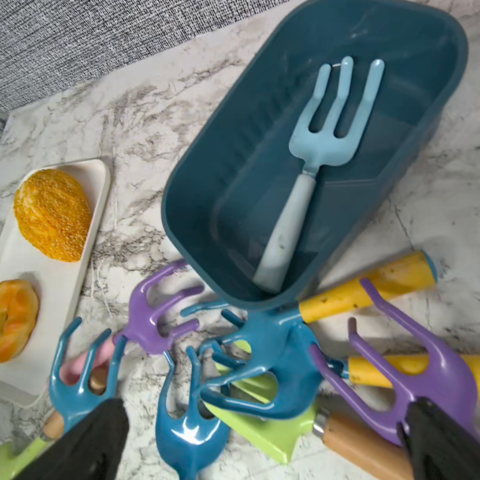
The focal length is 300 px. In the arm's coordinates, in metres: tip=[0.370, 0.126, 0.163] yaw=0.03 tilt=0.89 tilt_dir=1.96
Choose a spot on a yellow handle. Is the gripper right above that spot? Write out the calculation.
Yellow handle: at (401, 277)
Spot straight below the gripper: (342, 391)
Offset right in the image: about 0.048 m
Offset up in the image: about 0.072 m
Image right, in the arm's axes = (cos(yaw), sin(yaw)) = (cos(0.03), sin(0.03)) = (1.000, 0.030)
Image up, in the arm's axes = (-sin(yaw), cos(yaw)) = (-0.030, 1.000)
Move = offset right * image right + offset up * image up = 0.048 * (1.000, 0.030) + 0.072 * (-0.030, 1.000) = (0.046, 0.073) m
Target = tip + move = (0.370, 0.126) + (0.046, 0.073) = (0.416, 0.199) m
Distance to move = sqrt(0.046^2 + 0.073^2) = 0.086 m
Lined up (within 0.02 m)? 0.086 >= 0.02, so no
